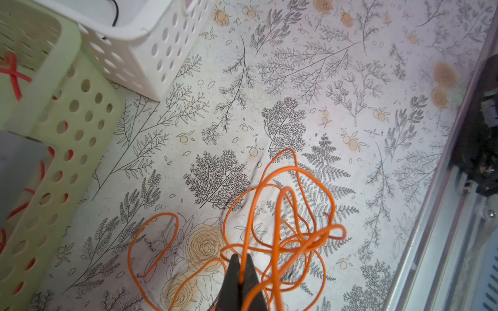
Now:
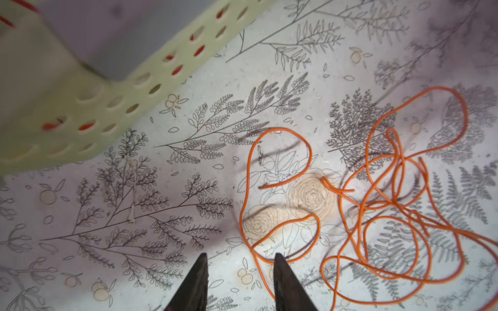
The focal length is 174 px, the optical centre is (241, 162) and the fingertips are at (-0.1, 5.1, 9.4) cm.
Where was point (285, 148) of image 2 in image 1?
[166, 227]
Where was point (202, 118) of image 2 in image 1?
[91, 248]
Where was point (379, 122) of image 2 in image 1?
[225, 165]
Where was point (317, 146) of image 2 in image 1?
[190, 210]
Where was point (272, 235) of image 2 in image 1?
[191, 297]
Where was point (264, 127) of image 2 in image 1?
[142, 223]
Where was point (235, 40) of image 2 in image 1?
[92, 183]
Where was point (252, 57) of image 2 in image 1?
[109, 185]
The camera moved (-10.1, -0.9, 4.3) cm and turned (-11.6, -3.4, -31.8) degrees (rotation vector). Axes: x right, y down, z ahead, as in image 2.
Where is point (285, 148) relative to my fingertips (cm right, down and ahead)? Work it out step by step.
Same point in image 1: (166, 227)
Lens distortion: small
Corrected for the turn = (166, 227) rotated by (11.6, 3.4, 31.8) degrees = (167, 147)
Shift in x = 167 − 285 = -118 px
Pixels from centre = 167 − 241 = -74 px
Depth = (focal length × move right − pixels from centre × move ahead) ÷ shift = (174 × (-10.1) − (-74) × 4.3) ÷ (-118) = (-1757.4 − (-318.2)) ÷ (-118) = -1439.2 ÷ (-118) = 12.2 cm
Right of the camera = (x − centre x) × depth ÷ focal length = (285 − 241) × 12.2 ÷ 174 = 3.1 cm
Down from the camera = (y − centre y) × depth ÷ focal length = (148 − 162) × 12.2 ÷ 174 = -1.0 cm
From the fingertips = (right, down, depth) − fingertips = (3.1, -1.0, 12.2) − (-0.1, 5.1, 9.4) = (3.2, -6.1, 2.8) cm
Between the fingers? no
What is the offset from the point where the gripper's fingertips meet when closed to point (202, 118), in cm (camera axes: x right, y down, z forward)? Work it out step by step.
Same point in image 1: (91, 248)
Lens distortion: small
Corrected for the turn = (91, 248) rotated by (11.6, 3.4, 31.8) degrees = (100, 127)
Shift in x = 100 − 202 = -102 px
Pixels from centre = 100 − 241 = -141 px
Depth = (focal length × move right − pixels from centre × move ahead) ÷ shift = (174 × (-10.1) − (-141) × 4.3) ÷ (-102) = (-1757.4 − (-606.3)) ÷ (-102) = -1151.1 ÷ (-102) = 11.3 cm
Right of the camera ≈ -2.5 cm
Down from the camera ≈ -2.7 cm
From the fingertips = (right, down, depth) − fingertips = (-2.5, -2.7, 11.3) − (-0.1, 5.1, 9.4) = (-2.4, -7.8, 1.9) cm
Between the fingers? no
